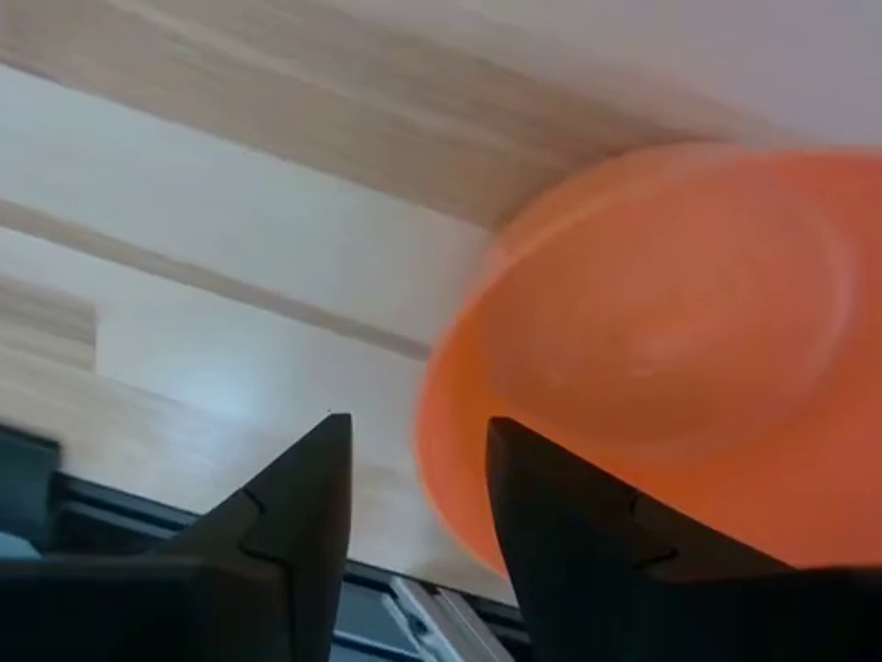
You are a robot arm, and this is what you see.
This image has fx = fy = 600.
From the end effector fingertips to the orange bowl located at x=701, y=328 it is 8.7 centimetres.
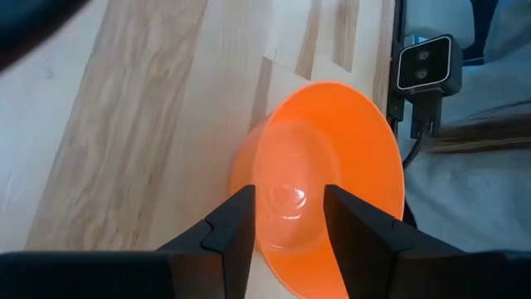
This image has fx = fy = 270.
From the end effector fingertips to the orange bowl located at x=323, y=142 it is 9.7 centimetres.
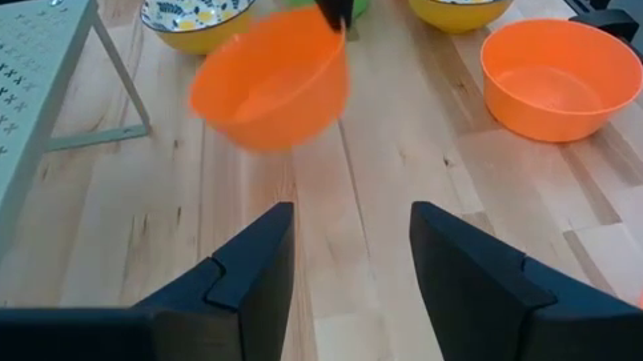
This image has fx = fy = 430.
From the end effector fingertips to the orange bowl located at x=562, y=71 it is 36.3 centimetres.
